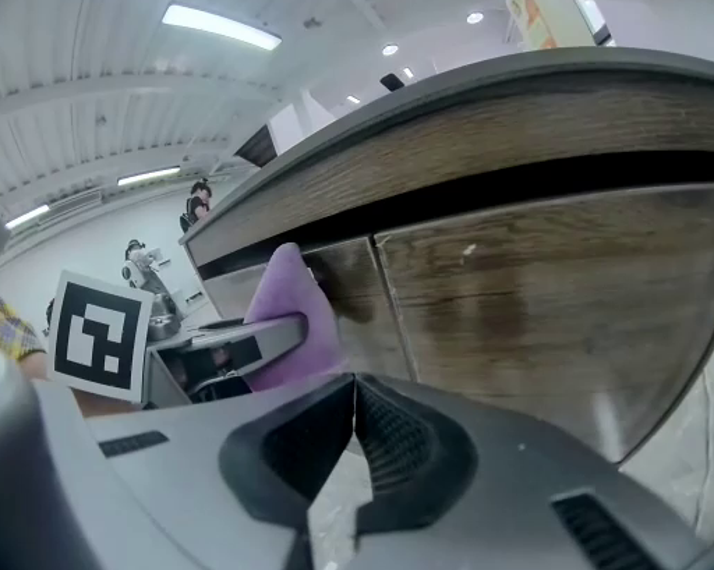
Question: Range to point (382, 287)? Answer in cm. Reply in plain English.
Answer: Looking through the camera, point (382, 287) is about 20.0 cm away.

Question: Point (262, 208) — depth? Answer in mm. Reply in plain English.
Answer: The estimated depth of point (262, 208) from the camera is 213 mm.

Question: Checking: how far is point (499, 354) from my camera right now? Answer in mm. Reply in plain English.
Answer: The camera sees point (499, 354) at a depth of 178 mm.

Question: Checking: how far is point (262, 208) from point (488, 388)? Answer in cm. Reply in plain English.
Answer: The direct distance between point (262, 208) and point (488, 388) works out to 32.1 cm.

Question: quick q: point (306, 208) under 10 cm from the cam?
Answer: No

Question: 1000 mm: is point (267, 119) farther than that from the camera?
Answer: Yes

